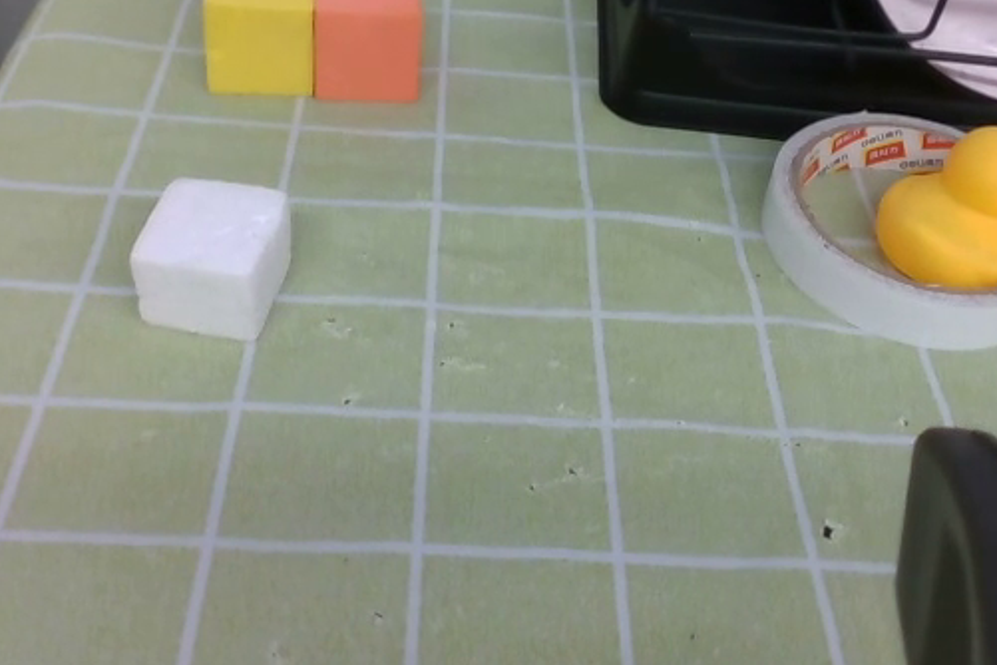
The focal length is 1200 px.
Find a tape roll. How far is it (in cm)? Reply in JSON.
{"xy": [866, 293], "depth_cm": 32.4}
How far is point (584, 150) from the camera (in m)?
0.380
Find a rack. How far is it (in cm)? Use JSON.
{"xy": [800, 56], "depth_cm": 38.4}
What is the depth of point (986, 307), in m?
0.319
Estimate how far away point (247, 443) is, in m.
0.280
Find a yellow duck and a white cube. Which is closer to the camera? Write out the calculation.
Yellow duck: at (954, 229), depth ~ 33.5 cm
White cube: at (211, 249), depth ~ 29.2 cm
Depths: 29.2 < 33.5
Answer: white cube
